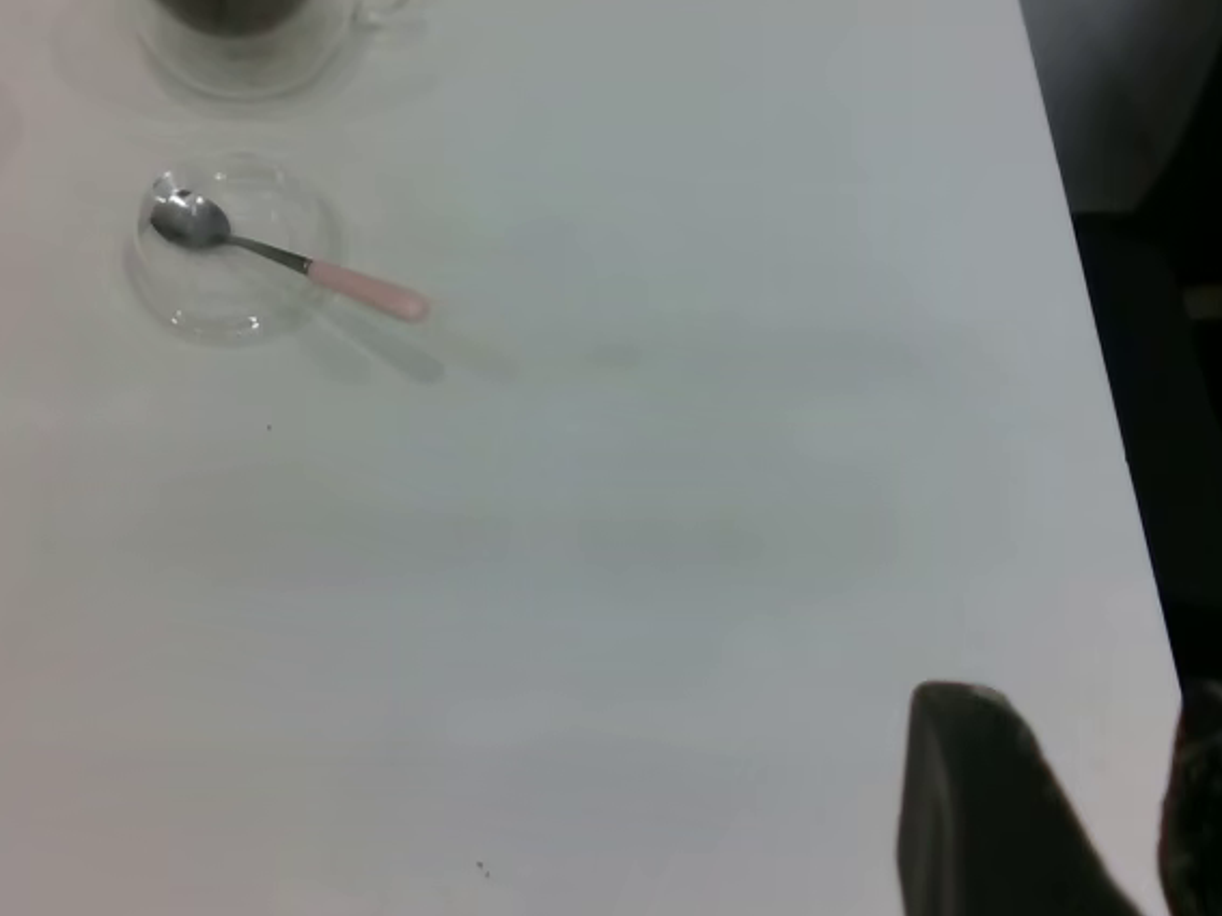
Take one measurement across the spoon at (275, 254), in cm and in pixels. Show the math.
Physical span ≈ 12.6 cm
Edge pixels: (156, 207), (426, 315)
Span in the image = √((426 − 156)² + (315 − 207)²) = 291 px
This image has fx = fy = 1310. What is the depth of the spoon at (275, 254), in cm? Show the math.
Distance = focal length × physical span / span in the image = 1310 × 12.6 / 291 = 56.7 cm
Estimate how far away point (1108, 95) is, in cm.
98.7
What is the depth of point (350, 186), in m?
0.567
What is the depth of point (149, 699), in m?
0.459
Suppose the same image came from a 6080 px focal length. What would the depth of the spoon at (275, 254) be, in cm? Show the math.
Distance = focal length × physical span / span in the image = 6080 × 12.6 / 291 = 263.3 cm
